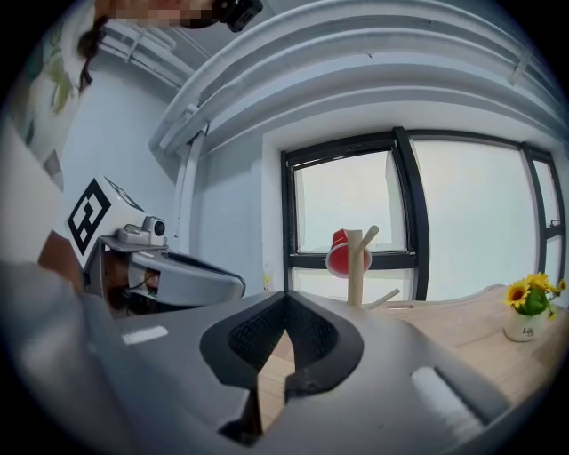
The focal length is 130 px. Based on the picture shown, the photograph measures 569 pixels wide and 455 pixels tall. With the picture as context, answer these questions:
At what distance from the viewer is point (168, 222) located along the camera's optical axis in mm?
1095

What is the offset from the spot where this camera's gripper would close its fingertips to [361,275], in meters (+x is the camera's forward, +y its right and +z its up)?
(0.055, 0.107, -0.015)

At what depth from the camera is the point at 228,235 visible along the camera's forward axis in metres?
0.920

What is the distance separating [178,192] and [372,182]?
5.046ft

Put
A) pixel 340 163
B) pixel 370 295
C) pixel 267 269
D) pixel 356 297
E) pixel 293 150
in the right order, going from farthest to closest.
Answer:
1. pixel 293 150
2. pixel 340 163
3. pixel 370 295
4. pixel 267 269
5. pixel 356 297

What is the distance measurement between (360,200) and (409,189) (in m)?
0.332

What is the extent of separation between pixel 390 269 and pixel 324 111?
1064 mm

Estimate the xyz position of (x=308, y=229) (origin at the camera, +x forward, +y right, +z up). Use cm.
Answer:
(103.3, 17.0, -3.2)

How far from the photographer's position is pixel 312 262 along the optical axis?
3.041ft

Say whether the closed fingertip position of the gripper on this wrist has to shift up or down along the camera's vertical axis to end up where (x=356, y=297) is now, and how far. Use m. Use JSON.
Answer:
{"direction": "down", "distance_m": 0.045}

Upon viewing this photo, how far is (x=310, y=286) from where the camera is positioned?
3.167 feet

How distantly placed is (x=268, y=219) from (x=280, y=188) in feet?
1.040

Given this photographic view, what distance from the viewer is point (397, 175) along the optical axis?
2.383 feet

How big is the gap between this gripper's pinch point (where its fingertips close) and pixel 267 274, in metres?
0.622

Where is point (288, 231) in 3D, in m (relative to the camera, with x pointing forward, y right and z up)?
(1.009, 0.010, -0.044)

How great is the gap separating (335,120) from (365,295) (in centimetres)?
117.5

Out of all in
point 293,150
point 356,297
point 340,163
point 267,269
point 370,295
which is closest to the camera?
point 356,297

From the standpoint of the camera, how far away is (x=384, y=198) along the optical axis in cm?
78.9

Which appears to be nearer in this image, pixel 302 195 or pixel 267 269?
pixel 267 269

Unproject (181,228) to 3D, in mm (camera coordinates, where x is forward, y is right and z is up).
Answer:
(890, -823, -25)

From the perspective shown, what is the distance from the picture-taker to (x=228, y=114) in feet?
2.872

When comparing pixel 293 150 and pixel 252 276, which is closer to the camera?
pixel 252 276

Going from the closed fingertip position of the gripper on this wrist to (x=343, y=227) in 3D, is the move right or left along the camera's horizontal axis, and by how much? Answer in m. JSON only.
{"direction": "right", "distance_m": 0.409}

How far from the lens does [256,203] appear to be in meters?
0.806

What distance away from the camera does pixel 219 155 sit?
107.8cm

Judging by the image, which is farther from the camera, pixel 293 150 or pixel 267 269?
pixel 293 150

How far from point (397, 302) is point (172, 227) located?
161.2cm
